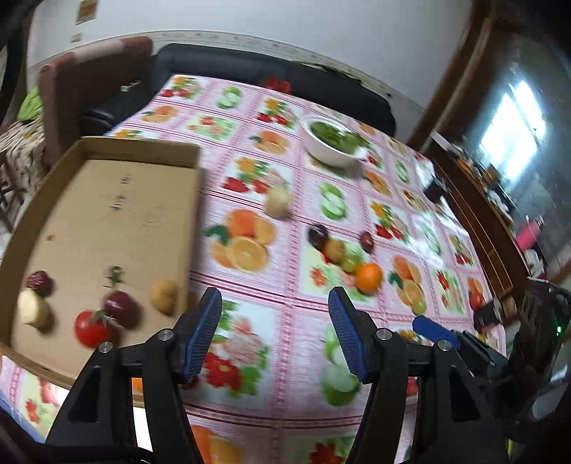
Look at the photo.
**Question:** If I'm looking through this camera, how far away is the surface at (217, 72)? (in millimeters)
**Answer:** Approx. 1113mm.

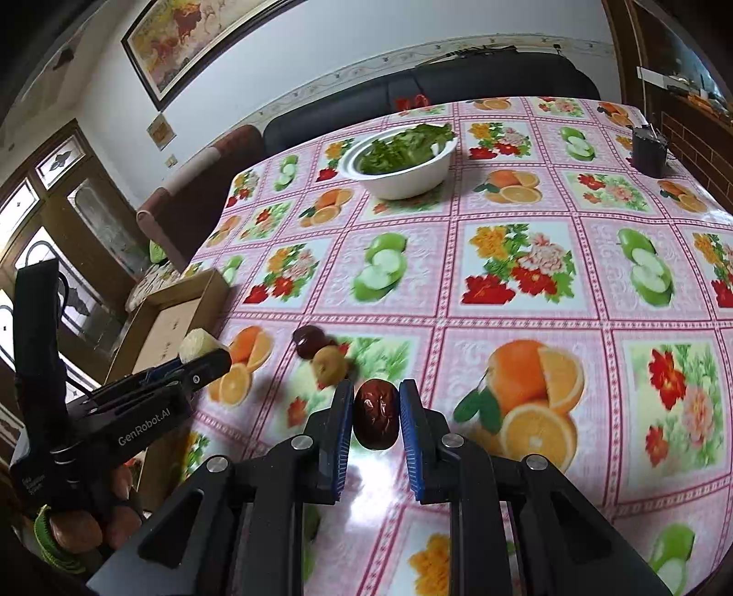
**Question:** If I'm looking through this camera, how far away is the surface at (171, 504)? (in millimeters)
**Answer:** Approx. 43mm.

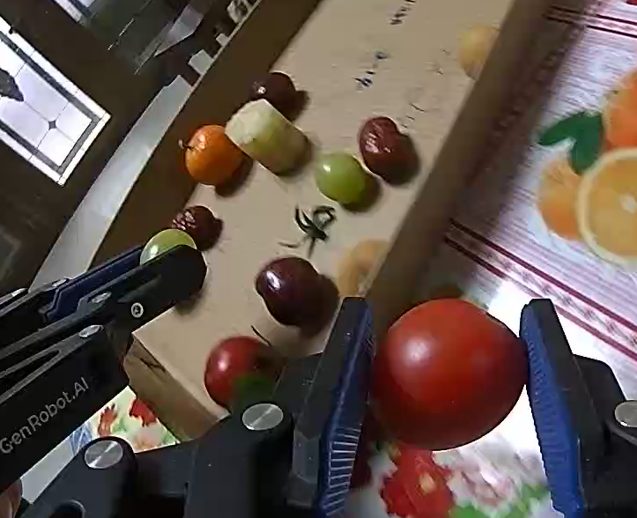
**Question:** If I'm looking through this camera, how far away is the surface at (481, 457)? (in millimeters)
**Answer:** Approx. 164mm.

